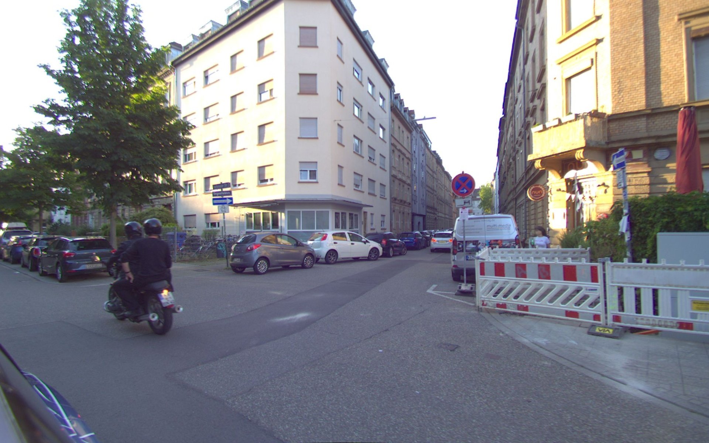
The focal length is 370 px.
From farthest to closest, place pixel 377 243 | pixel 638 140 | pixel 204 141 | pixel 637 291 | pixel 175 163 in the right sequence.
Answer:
pixel 204 141
pixel 377 243
pixel 175 163
pixel 638 140
pixel 637 291

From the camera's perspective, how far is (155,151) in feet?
51.2

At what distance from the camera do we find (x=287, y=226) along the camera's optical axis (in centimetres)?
2330

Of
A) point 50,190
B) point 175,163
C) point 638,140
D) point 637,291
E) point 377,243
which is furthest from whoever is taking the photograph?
point 50,190

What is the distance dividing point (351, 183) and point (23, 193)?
2078cm

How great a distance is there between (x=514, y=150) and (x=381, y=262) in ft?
70.4

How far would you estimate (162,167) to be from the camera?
14.2 meters

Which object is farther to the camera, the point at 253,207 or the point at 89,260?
the point at 253,207

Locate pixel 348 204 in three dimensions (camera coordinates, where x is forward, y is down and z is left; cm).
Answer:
(2474, -103, 5)

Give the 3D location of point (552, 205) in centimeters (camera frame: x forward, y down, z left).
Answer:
(1479, -57, -819)

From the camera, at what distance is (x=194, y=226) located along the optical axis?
3112 cm

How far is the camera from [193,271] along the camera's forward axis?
5.09 m

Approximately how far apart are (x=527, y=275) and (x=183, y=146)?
1587cm

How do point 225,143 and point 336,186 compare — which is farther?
point 225,143

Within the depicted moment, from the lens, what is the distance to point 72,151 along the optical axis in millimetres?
13323

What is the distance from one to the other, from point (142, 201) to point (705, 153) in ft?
63.0

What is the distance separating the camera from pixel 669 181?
37.3 feet

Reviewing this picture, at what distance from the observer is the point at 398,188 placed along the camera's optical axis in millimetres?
42421

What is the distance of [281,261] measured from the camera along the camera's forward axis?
45.1 feet

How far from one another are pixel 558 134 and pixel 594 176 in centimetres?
197

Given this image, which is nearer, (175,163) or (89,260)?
(89,260)

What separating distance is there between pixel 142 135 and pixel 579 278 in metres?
14.3

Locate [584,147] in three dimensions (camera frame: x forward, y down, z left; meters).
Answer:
(12.12, -2.33, -7.76)
